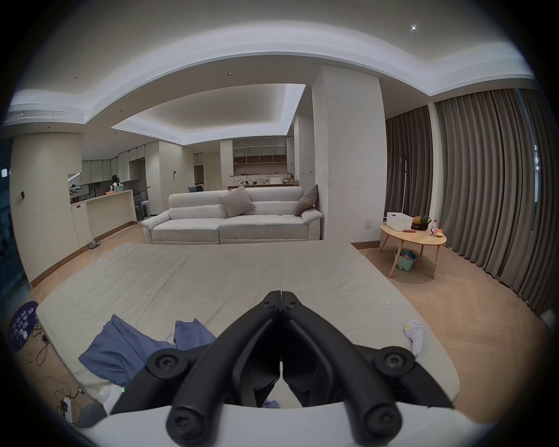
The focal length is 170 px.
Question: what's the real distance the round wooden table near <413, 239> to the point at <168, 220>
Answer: 3.39 metres.

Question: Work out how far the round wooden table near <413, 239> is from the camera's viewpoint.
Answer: 1.19 metres.

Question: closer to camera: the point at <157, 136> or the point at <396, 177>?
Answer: The point at <396, 177>.

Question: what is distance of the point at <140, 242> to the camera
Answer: 2.30 metres.

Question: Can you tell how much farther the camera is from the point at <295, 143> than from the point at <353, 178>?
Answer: 2.15 metres.

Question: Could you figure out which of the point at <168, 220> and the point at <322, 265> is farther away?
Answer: The point at <168, 220>.

